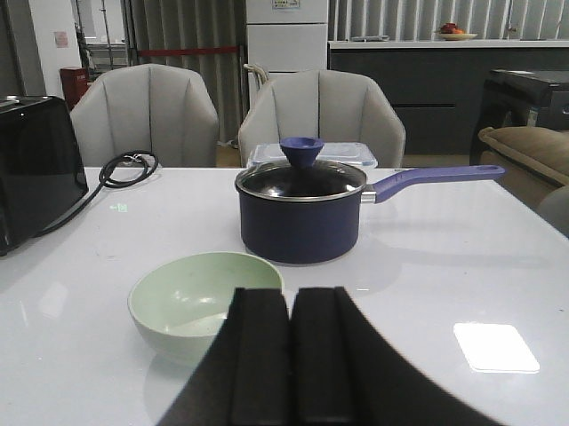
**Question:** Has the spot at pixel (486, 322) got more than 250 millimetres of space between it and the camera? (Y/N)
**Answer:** Y

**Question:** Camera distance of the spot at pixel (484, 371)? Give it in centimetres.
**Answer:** 37.8 centimetres

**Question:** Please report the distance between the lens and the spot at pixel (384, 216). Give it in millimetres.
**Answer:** 687 millimetres

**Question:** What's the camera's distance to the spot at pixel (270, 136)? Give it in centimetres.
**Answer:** 132.6 centimetres

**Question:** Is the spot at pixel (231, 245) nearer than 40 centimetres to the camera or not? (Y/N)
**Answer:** N

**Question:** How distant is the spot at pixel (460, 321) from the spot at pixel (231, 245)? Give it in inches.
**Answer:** 11.9 inches

